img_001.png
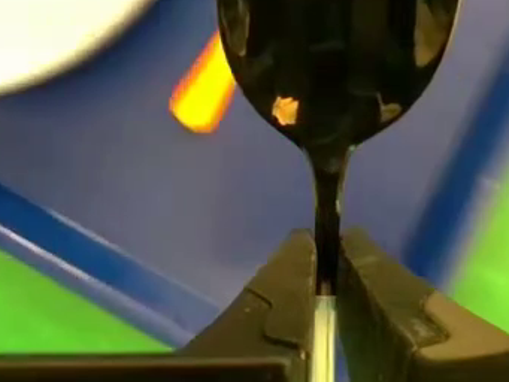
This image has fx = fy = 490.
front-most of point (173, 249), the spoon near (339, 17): spoon near (339, 17)
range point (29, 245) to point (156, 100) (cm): 9.5
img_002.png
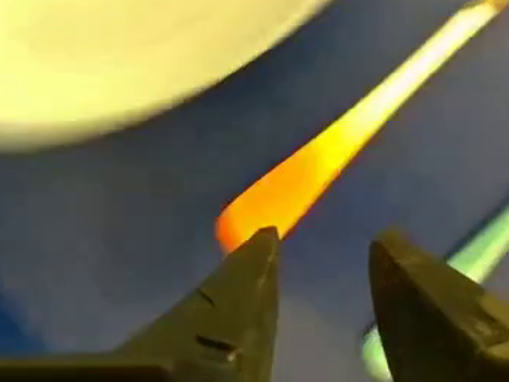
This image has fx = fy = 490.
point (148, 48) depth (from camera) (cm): 16.2
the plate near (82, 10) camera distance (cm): 16.7
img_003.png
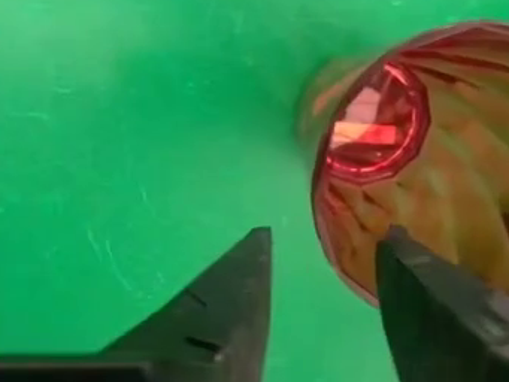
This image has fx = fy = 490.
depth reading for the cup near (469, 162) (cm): 15.0
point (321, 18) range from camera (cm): 21.6
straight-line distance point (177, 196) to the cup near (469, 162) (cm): 13.6
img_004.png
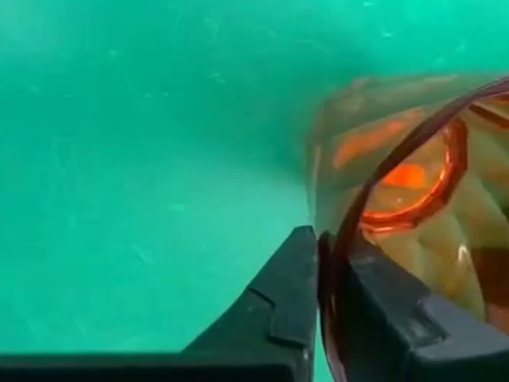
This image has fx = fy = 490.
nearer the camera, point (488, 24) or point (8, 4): point (8, 4)
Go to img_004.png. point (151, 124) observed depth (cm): 18.3
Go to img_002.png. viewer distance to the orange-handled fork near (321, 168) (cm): 15.9
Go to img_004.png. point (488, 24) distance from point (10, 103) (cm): 19.6
